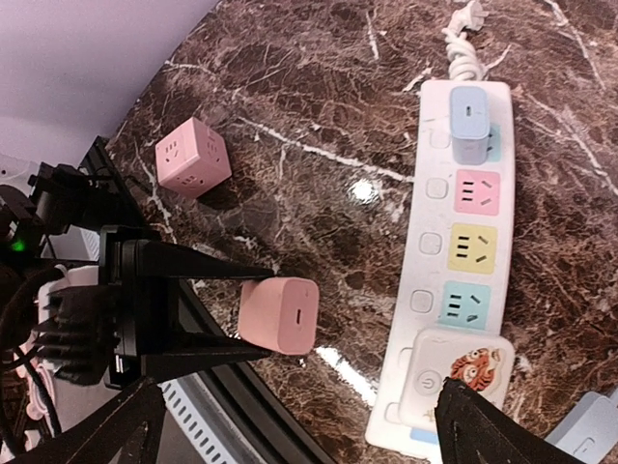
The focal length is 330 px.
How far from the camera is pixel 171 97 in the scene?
0.459 m

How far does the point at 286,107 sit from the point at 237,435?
13.76 inches

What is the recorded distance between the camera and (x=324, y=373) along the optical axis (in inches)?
10.49

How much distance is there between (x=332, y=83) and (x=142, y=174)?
0.975ft

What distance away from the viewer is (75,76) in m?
0.439

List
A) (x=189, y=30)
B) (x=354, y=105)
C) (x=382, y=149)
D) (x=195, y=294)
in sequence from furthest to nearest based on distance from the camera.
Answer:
(x=189, y=30) > (x=195, y=294) > (x=354, y=105) > (x=382, y=149)

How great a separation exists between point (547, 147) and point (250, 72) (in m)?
0.351

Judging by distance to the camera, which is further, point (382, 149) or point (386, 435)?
point (382, 149)

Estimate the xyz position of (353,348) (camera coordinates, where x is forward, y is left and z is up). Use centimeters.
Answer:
(26.1, -4.5, -9.6)

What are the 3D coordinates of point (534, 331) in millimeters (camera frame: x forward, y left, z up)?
(201, -178, -75)

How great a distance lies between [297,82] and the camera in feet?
1.154

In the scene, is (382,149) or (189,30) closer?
(382,149)

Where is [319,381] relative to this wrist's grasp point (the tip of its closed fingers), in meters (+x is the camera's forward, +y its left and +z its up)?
(0.173, -0.016, -0.076)

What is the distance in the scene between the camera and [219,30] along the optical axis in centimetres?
45.2

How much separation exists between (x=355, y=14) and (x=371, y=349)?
1.217 feet

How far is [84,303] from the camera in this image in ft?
0.335

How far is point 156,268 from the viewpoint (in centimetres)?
17.0

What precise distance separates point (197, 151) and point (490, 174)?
264 millimetres

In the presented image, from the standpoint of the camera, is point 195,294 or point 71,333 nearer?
point 71,333

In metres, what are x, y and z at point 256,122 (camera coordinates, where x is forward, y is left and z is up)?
(0.364, 0.050, 0.127)

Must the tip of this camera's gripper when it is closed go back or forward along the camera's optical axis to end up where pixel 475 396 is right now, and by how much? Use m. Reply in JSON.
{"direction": "back", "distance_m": 0.017}

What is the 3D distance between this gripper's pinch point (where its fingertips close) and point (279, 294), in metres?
0.084

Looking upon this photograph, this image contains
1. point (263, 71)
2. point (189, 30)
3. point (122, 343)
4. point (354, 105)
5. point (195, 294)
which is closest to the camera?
point (122, 343)

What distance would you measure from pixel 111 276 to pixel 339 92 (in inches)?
10.88

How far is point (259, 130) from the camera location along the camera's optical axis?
14.13 inches

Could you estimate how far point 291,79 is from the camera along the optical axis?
1.171 ft

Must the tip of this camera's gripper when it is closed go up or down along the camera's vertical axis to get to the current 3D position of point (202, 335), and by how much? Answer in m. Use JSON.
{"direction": "down", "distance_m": 0.020}
